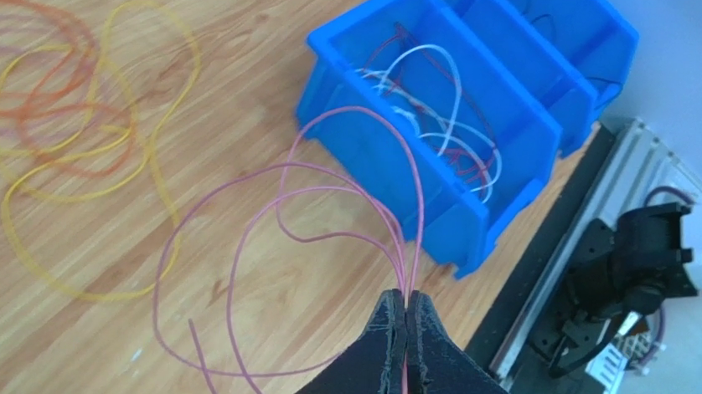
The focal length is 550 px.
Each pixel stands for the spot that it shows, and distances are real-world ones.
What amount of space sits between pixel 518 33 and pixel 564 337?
318mm

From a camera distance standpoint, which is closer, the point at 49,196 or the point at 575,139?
the point at 49,196

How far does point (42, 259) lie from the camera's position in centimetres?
41.6

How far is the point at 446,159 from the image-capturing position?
578 mm

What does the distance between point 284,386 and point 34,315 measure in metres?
0.18

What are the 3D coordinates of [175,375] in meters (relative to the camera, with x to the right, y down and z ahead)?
(-0.130, 0.133, 0.410)

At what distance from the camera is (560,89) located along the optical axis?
0.57 m

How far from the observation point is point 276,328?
0.45 meters

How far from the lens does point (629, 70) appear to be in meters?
0.71

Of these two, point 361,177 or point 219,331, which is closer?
point 219,331

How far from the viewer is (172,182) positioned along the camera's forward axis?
474mm

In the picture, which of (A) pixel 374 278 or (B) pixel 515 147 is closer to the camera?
(A) pixel 374 278

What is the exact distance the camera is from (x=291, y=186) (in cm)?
51.1

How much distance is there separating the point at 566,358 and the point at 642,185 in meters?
0.31

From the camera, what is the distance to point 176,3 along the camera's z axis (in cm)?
55.3

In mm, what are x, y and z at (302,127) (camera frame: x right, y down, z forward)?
(-44, -65, 534)

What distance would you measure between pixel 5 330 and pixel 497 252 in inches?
16.85

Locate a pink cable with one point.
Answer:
[304,233]
